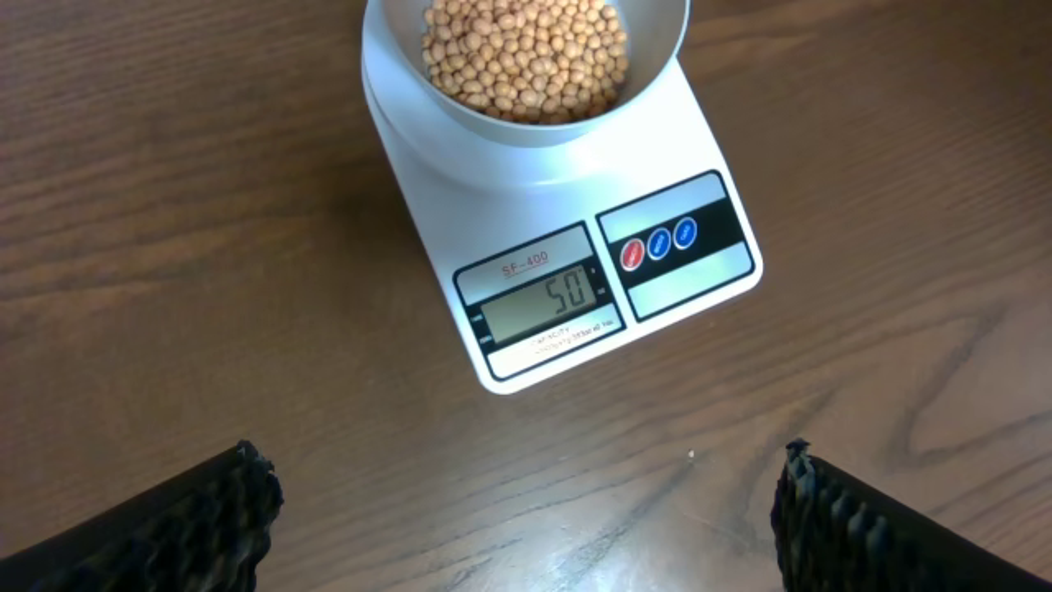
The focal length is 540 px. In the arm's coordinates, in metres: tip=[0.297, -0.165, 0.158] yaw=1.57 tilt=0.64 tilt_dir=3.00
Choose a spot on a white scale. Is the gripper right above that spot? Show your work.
White scale: at (576, 263)
Spot straight below the gripper: (493, 425)
Offset right in the picture ≈ 0.037 m
Offset up in the picture ≈ 0.076 m
Picture right, in the arm's axes = (cos(yaw), sin(yaw)) = (cos(1.57), sin(1.57)) = (0.001, 1.000)
Picture up, in the arm's axes = (-sin(yaw), cos(yaw)) = (-1.000, 0.001)
Move = offset right × picture right + offset up × picture up = 0.037 × (0.001, 1.000) + 0.076 × (-1.000, 0.001) = (-0.076, 0.037) m
Goal = tip + move = (0.297, -0.165) + (-0.076, 0.037) = (0.221, -0.128) m
Distance to move = √((-0.076)² + 0.037²) = 0.085 m
Lined up (within 0.02 m)? 0.085 ≥ 0.02, so no
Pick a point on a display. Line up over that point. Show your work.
Display: at (556, 296)
Spot straight below the gripper: (493, 425)
Offset right in the picture ≈ 0.028 m
Offset up in the picture ≈ 0.060 m
Picture right, in the arm's axes = (cos(yaw), sin(yaw)) = (cos(1.57), sin(1.57)) = (0.001, 1.000)
Picture up, in the arm's axes = (-sin(yaw), cos(yaw)) = (-1.000, 0.001)
Move = offset right × picture right + offset up × picture up = 0.028 × (0.001, 1.000) + 0.060 × (-1.000, 0.001) = (-0.060, 0.028) m
Goal = tip + move = (0.297, -0.165) + (-0.060, 0.028) = (0.237, -0.137) m
Distance to move = √((-0.060)² + 0.028²) = 0.066 m
Lined up to begin with (within 0.02 m)? 0.066 ≥ 0.02, so no
